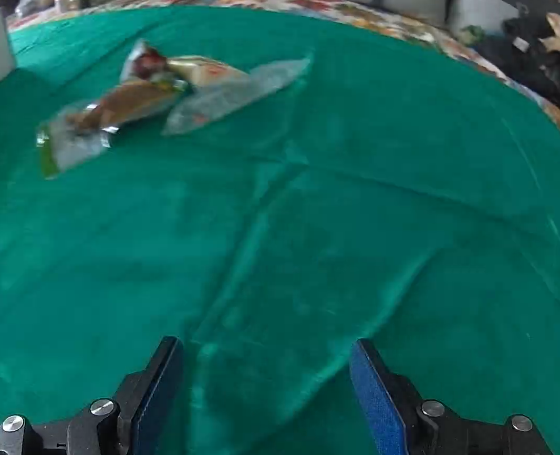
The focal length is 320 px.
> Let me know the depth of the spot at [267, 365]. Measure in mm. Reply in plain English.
From where the picture was taken, the spot at [267, 365] is about 129 mm away.
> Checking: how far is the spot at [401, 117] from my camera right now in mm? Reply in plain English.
From the viewpoint of this photo, the spot at [401, 117] is 270 mm away.
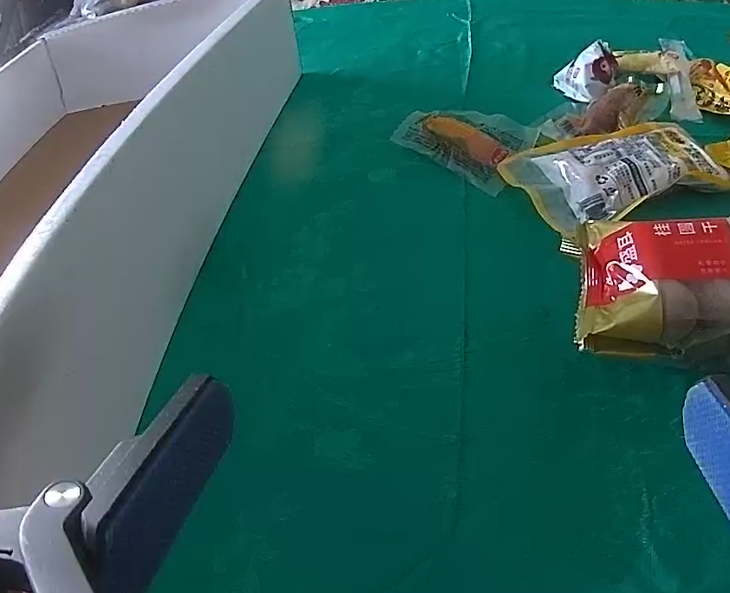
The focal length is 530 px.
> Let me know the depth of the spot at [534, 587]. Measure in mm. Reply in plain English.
From where the picture was taken, the spot at [534, 587] is about 169 mm away.
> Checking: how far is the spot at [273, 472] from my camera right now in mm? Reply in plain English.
From the viewpoint of this photo, the spot at [273, 472] is 221 mm away.
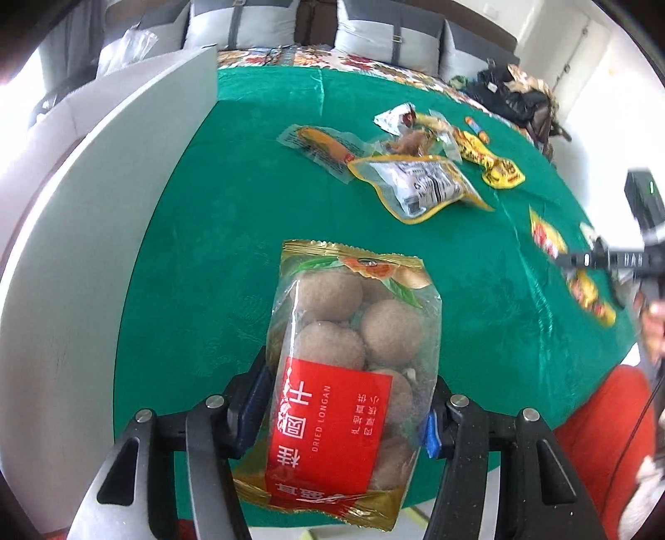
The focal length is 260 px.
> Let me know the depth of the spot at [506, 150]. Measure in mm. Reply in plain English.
From where the picture was taken, the spot at [506, 150] is about 408 mm away.
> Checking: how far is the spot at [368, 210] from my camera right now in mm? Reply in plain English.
From the viewpoint of this photo, the spot at [368, 210] is 221 mm away.
